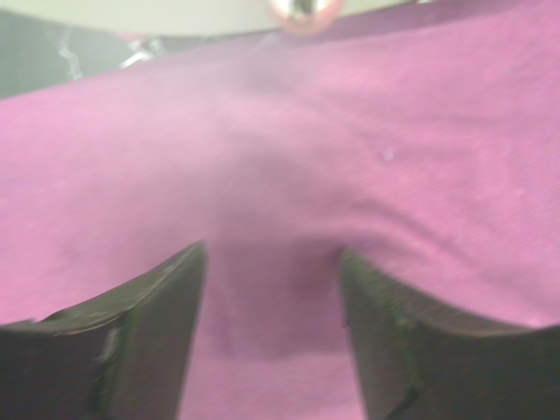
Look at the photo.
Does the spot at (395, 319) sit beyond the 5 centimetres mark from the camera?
Yes.
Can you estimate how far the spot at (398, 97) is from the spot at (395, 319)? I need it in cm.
9.9
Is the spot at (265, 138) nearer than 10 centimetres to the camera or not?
No.
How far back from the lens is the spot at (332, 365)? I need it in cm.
15.4
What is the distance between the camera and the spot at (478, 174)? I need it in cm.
13.9
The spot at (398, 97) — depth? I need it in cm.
14.3
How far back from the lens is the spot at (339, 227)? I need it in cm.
15.0
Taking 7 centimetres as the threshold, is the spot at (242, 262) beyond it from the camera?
Yes.
